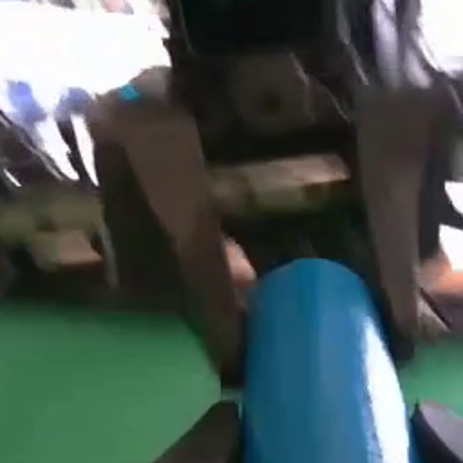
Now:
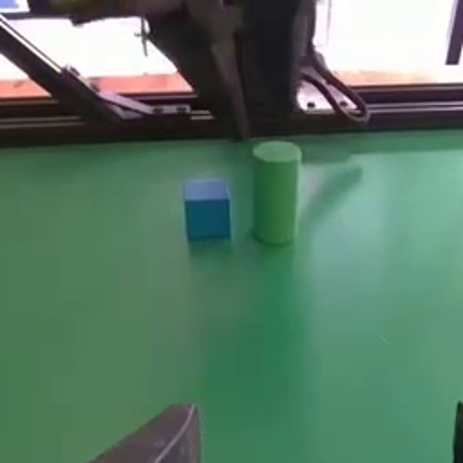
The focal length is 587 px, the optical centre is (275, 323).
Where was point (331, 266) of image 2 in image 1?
out of view
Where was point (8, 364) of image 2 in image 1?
out of view
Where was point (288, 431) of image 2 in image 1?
out of view
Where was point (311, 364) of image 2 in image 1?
out of view
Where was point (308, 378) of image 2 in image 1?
out of view
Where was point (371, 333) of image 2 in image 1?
out of view
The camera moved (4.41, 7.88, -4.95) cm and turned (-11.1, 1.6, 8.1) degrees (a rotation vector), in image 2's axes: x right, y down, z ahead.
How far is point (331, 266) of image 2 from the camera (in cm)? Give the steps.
In image 1: out of view, so can't triangulate
Depth ≈ 38.2 cm
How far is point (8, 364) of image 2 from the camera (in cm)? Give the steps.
In image 1: out of view, so can't triangulate
Depth ≈ 30.9 cm
